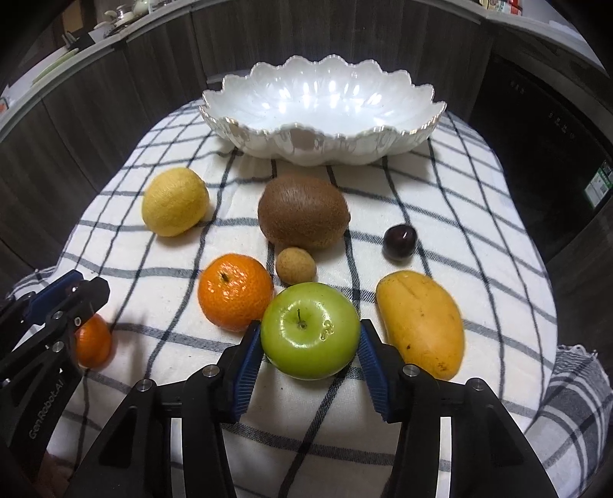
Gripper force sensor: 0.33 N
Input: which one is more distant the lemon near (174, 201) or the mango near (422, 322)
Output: the lemon
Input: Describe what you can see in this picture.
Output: Your gripper is at a green apple on a table with a checked cloth, surrounded by other fruits, with a shiny white bowl behind them.
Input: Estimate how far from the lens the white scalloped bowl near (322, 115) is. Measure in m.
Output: 0.277 m
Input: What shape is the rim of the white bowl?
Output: The rim is scalloped, with a wavy edge like petals.
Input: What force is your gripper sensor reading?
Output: The gripper force sensor reads 0.33 N.
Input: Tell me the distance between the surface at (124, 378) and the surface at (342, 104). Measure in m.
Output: 0.419 m
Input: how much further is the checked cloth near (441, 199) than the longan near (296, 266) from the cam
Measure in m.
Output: 0.058 m
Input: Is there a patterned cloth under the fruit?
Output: Yes, there is.
